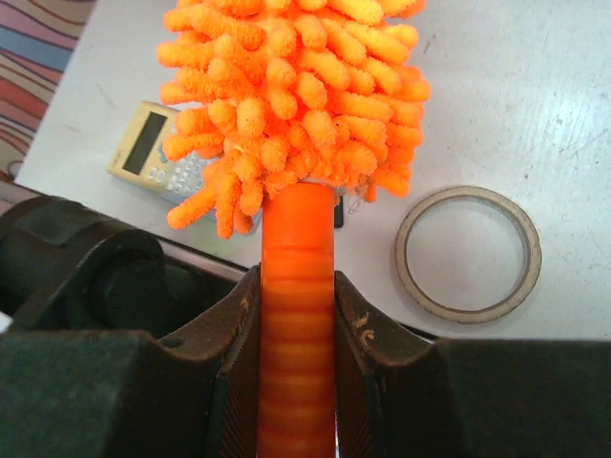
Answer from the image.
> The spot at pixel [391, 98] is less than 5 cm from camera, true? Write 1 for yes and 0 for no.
0
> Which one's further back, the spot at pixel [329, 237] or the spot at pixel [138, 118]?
The spot at pixel [138, 118], it's more distant.
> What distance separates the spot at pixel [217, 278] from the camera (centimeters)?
Somewhere near 30.1 cm.
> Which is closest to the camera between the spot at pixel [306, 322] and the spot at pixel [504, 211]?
That's the spot at pixel [306, 322].
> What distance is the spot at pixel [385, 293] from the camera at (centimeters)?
About 27.0 cm from the camera.
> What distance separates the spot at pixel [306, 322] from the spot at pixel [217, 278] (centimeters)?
About 20.1 cm, straight-line.
